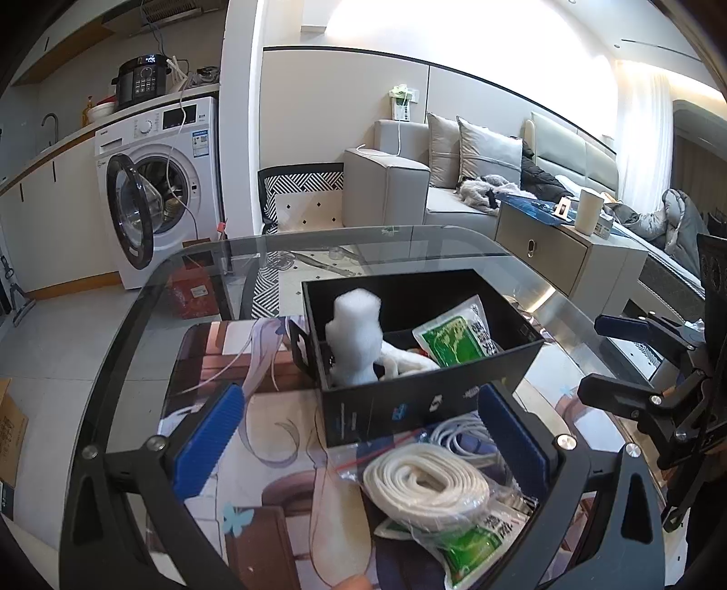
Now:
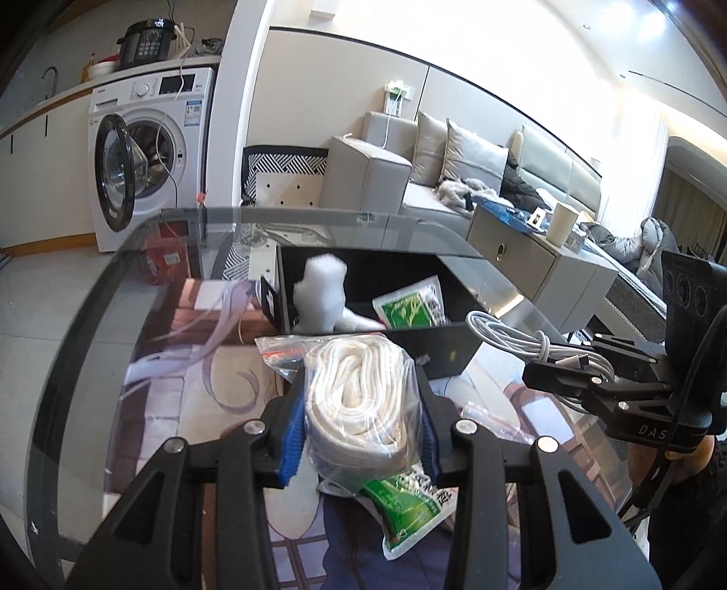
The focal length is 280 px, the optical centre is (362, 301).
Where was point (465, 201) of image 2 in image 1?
[488, 199]
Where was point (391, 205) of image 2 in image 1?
[415, 213]
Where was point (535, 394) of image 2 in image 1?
[588, 408]
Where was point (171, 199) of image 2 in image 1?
[191, 231]
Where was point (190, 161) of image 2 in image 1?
[205, 191]
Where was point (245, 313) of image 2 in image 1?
[277, 355]
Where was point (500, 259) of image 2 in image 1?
[532, 256]
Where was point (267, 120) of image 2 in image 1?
[277, 141]
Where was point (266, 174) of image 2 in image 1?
[285, 195]
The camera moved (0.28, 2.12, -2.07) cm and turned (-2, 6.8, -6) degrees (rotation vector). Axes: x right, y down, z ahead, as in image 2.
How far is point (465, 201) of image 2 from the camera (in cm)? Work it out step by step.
In image 1: (488, 199)
Lens distortion: too large to triangulate
Depth by eye ≈ 122.6 cm
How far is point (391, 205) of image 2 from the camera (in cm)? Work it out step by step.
In image 1: (415, 213)
Lens distortion: small
Corrected for the turn = (415, 213) rotated by (2, -6.8, 6) degrees = (391, 208)
Parallax in y = 208 - 205 = 3 px, too small to triangulate
Depth by eye ≈ 109.4 cm
